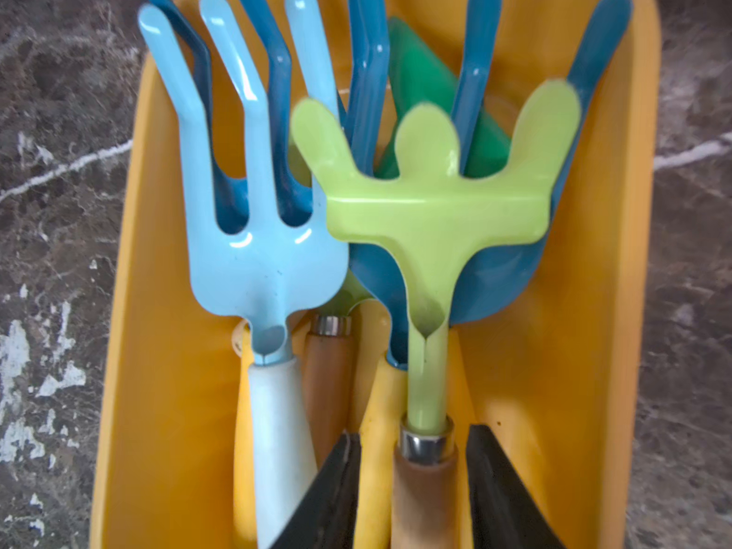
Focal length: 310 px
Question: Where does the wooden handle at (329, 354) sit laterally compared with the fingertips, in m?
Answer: left: 0.040m

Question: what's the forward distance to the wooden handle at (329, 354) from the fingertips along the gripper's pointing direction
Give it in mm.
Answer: roughly 49mm

